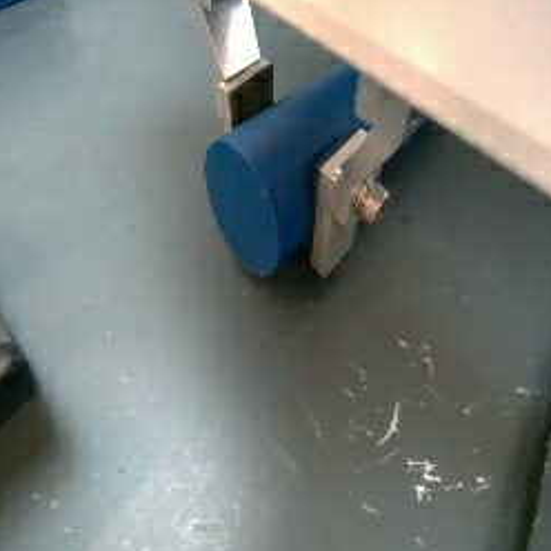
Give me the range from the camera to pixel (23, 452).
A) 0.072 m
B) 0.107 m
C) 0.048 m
B) 0.107 m
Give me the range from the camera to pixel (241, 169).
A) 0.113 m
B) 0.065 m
A) 0.113 m
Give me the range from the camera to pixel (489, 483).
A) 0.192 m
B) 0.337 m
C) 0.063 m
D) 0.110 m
D) 0.110 m
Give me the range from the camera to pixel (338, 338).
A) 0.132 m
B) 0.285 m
A) 0.132 m
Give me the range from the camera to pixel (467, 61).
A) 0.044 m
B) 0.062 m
B) 0.062 m
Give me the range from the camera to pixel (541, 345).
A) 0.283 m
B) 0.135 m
B) 0.135 m
